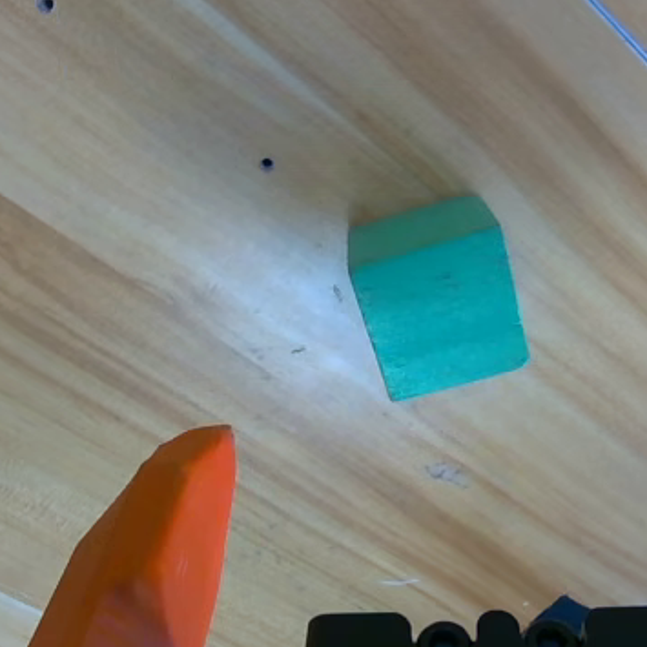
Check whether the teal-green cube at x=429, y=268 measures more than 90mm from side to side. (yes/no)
no
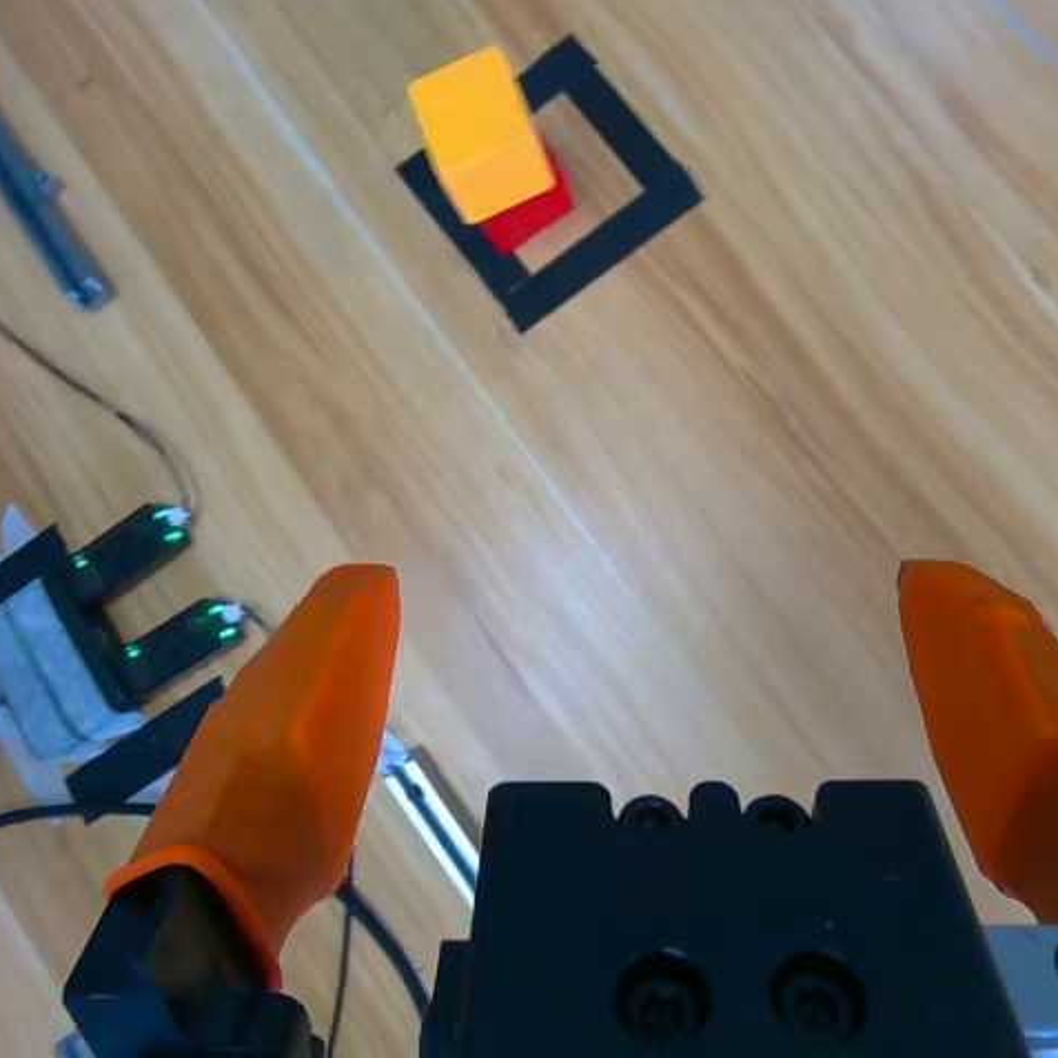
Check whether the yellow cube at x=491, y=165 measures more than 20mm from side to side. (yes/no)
yes
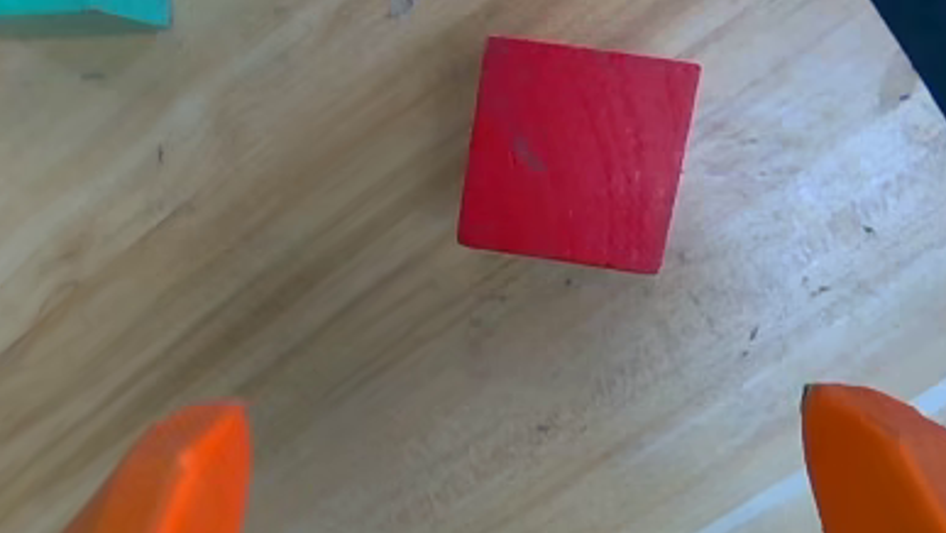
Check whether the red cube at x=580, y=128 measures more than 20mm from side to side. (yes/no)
yes
